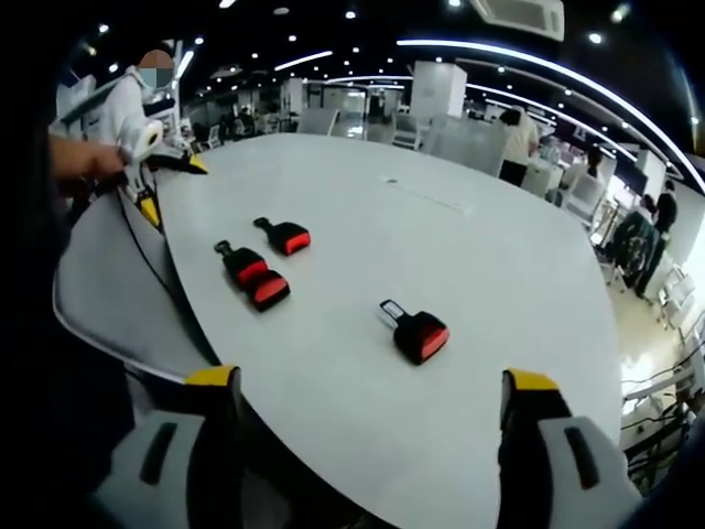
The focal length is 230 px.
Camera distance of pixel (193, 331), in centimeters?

24.8 centimeters

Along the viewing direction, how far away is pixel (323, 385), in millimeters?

209 millimeters

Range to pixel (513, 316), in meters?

0.287 meters

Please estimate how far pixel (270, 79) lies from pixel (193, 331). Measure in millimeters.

6840 millimeters

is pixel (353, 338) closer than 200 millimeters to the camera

No

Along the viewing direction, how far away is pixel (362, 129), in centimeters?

478.7 centimeters

